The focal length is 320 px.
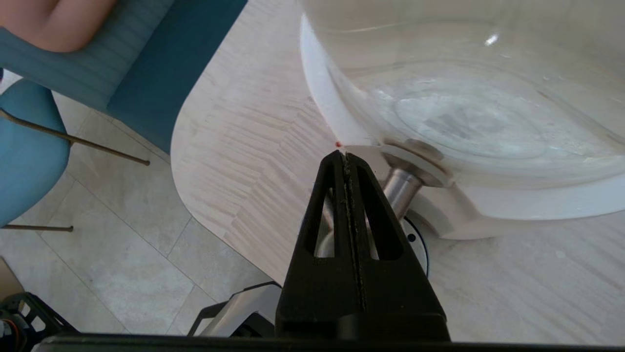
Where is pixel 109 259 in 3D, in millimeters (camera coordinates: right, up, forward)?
(-955, -382, 1441)

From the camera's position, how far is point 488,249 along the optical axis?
32.9cm

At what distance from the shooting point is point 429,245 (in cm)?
34.7

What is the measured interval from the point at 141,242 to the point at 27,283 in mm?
758

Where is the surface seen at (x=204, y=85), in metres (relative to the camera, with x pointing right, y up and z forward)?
(-0.173, 0.145, 0.491)

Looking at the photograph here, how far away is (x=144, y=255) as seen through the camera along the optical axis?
54.48 inches

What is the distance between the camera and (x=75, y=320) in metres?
1.422

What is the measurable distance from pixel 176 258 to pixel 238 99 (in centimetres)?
108.2

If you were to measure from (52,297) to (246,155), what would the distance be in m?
1.713

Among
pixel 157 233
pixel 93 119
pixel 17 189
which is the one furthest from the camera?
pixel 93 119

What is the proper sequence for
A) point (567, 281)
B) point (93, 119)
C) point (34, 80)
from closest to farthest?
1. point (567, 281)
2. point (34, 80)
3. point (93, 119)

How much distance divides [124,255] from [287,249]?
1.348 metres

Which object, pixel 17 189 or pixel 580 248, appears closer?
pixel 580 248

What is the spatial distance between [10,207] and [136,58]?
68.5 cm

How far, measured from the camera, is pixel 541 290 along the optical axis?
0.307 m

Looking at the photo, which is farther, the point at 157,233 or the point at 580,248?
the point at 157,233

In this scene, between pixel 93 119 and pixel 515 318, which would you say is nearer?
pixel 515 318

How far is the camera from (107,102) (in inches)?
38.34

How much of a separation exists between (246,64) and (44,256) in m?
1.797

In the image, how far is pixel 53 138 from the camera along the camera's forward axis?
1.099m

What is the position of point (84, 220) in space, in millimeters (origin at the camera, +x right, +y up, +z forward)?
(-1151, -217, 1547)

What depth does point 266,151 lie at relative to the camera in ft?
1.421

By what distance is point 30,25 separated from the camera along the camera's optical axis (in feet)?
2.371
